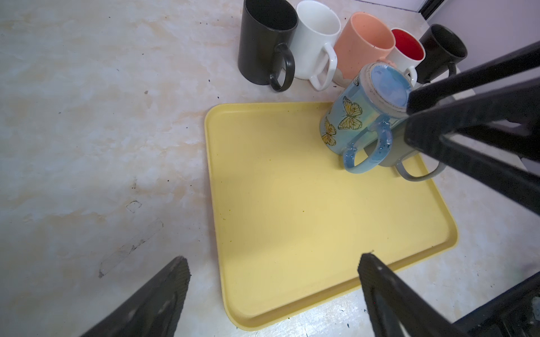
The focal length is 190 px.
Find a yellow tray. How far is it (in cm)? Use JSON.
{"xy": [301, 214], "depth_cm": 26.6}
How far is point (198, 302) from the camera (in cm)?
20.3
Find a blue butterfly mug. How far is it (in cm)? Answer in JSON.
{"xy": [366, 111], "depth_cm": 23.7}
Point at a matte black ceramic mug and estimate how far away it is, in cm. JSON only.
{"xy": [445, 48], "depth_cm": 39.0}
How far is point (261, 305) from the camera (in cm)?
21.5
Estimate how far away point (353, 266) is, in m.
0.258
